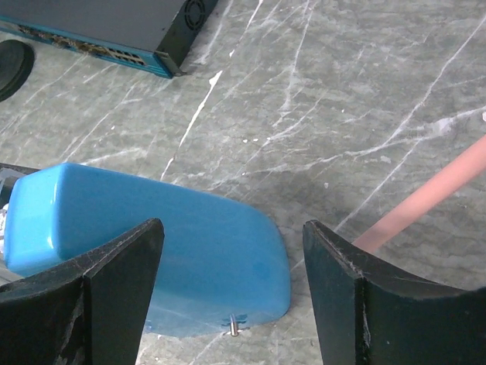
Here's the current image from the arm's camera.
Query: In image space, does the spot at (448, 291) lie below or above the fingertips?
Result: below
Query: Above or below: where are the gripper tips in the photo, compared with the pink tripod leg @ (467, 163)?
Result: below
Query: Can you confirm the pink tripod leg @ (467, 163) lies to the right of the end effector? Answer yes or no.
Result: yes
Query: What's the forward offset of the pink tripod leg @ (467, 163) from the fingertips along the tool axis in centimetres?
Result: 3.3 centimeters
